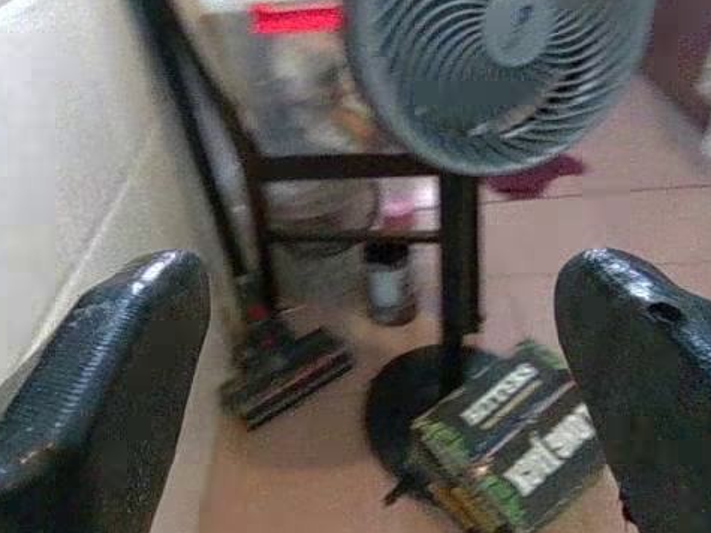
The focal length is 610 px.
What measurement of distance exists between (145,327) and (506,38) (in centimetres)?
43.6

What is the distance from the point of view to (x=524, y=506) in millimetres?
718

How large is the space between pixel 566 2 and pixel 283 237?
0.607 m

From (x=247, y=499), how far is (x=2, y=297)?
0.515m

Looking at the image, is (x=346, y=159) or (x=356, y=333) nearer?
(x=346, y=159)

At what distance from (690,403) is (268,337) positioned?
0.935 meters

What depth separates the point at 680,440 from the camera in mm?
69

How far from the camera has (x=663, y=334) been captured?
2.85 inches

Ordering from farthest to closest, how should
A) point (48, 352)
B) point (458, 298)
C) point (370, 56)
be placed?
point (458, 298) > point (370, 56) > point (48, 352)

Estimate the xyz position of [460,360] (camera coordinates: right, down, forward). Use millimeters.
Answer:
(143, 127, 841)

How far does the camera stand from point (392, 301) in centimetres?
103.0

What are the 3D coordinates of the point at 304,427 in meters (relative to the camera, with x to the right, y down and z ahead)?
(-0.077, 0.242, 0.929)

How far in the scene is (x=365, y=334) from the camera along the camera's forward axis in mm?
1056

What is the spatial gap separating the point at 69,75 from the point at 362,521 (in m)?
0.650

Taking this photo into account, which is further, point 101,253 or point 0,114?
point 101,253

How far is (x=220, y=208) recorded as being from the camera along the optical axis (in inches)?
34.24

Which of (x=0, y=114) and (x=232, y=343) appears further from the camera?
(x=232, y=343)

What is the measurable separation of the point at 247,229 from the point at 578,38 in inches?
23.72

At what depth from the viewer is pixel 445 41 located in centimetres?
44.6

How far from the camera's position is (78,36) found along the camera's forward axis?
59.1cm

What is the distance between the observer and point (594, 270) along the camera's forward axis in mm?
92

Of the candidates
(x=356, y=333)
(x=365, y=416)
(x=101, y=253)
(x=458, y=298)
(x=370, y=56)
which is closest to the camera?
(x=370, y=56)

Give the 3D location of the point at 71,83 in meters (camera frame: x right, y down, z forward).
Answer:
(-0.269, -0.173, 0.568)
